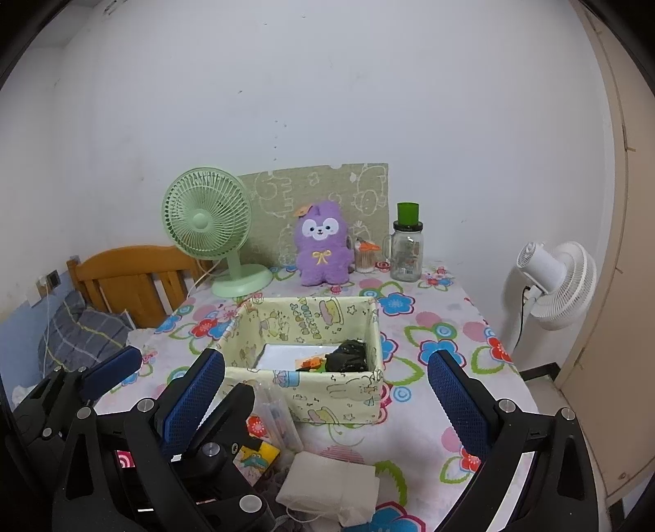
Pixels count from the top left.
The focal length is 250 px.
The purple plush is approximately 0.124 metres in width.
Between the white cloth at pixel (x=321, y=486) and the yellow cartoon-print box at pixel (x=317, y=397), the distance is 0.098 metres.
